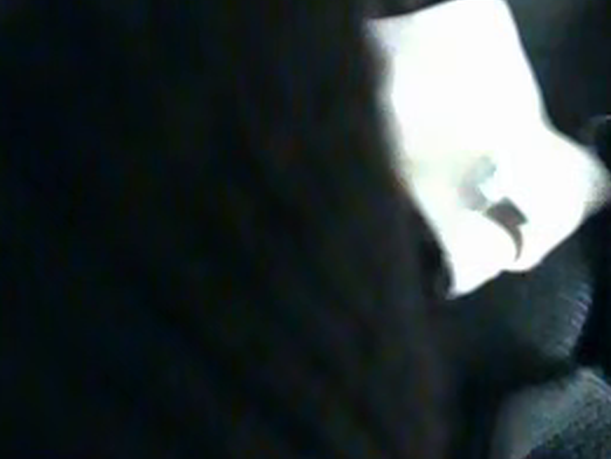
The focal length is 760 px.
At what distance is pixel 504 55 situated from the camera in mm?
141

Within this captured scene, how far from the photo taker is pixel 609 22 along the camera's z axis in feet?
0.49

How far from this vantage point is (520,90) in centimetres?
14.4

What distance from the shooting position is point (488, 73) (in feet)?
0.46

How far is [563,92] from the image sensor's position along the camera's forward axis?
15.0cm
